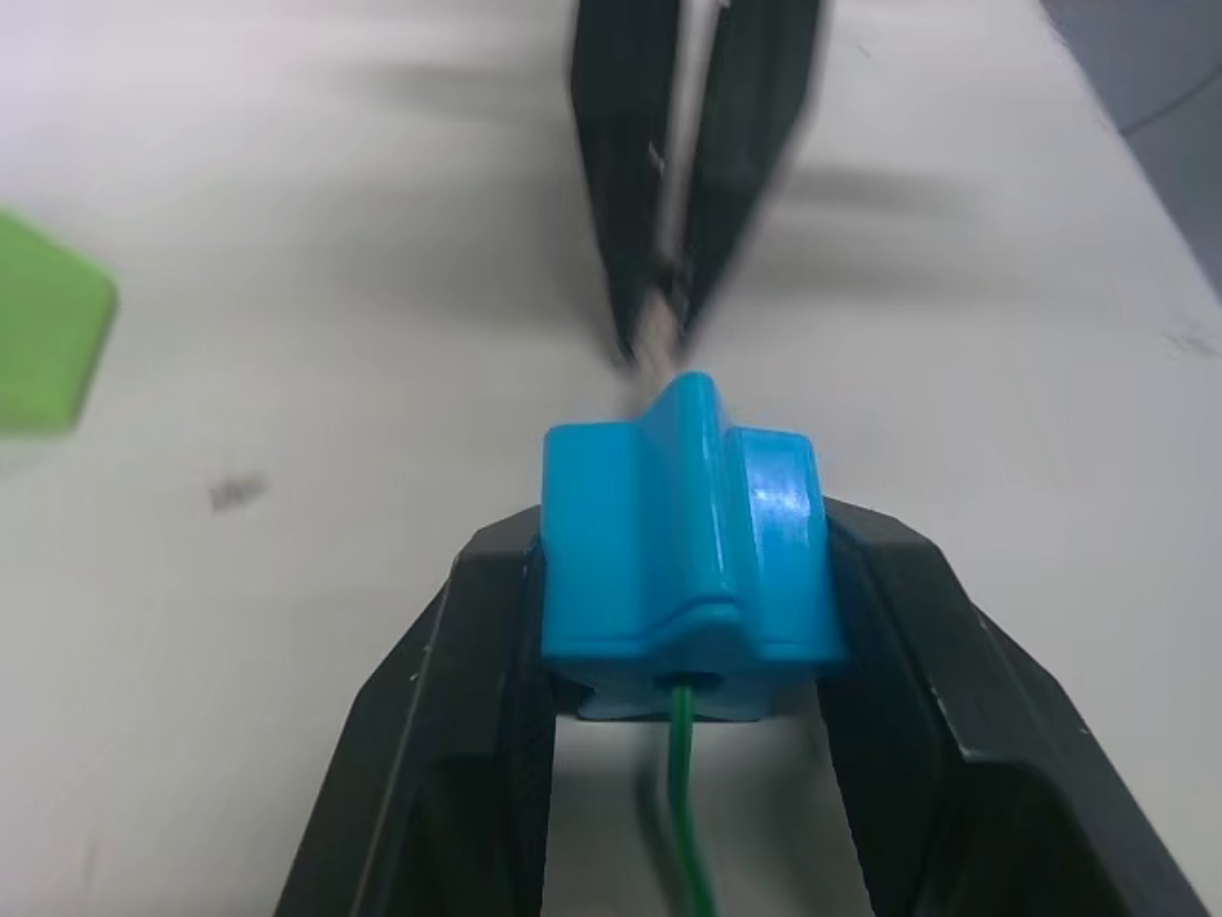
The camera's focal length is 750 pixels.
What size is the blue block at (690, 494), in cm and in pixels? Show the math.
Actual span ≈ 3.3 cm
Opposite edges: (689, 373), (694, 681)
Span in pixels = √((694 − 689)² + (681 − 373)²) = 308 px
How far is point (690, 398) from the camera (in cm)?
8.1
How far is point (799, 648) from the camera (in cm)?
7.3
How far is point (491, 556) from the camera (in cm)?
7.7
